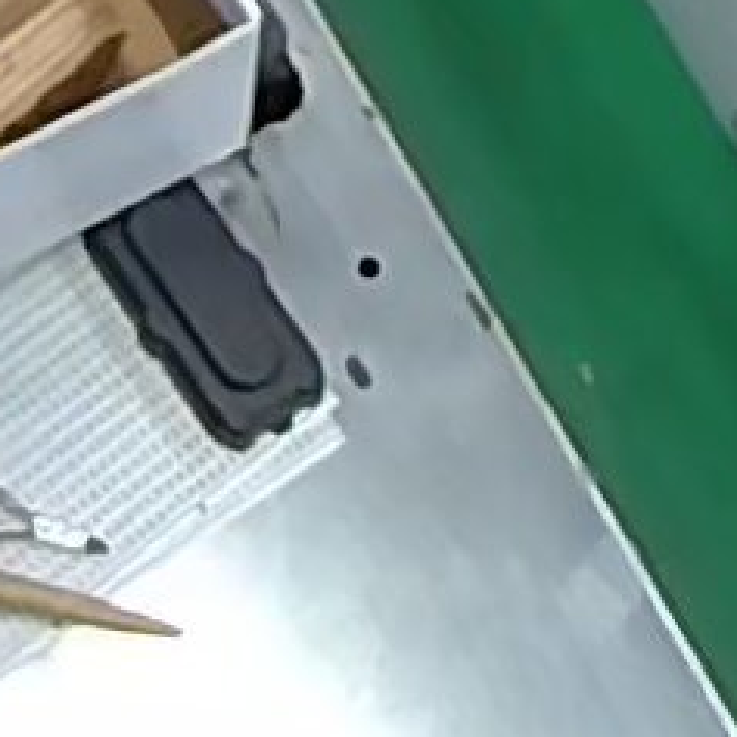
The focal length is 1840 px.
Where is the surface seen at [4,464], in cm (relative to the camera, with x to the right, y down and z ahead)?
(-13.6, 3.7, 68.5)

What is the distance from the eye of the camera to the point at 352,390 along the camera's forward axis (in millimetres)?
709

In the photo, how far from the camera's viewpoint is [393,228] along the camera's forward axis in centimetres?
72.9

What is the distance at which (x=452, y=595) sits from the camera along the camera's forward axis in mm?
692

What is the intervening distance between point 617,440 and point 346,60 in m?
0.19

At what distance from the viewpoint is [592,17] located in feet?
2.56

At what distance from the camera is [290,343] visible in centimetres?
69.0

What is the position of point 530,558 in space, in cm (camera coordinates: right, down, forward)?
(5.9, 6.9, 69.5)

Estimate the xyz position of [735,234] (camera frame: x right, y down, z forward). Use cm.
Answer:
(14.5, -5.4, 74.9)

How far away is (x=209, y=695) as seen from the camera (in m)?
0.67

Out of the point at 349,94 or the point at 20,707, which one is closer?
the point at 20,707

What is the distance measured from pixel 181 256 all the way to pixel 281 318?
45 millimetres

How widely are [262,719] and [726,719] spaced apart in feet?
0.54

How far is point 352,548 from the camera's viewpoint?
2.274 feet

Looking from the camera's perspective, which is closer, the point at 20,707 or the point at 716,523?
the point at 20,707

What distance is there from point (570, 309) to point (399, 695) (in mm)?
169

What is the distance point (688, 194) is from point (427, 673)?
0.728 feet

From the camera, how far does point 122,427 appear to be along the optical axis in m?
0.69

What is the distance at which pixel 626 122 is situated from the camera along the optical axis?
2.514 feet
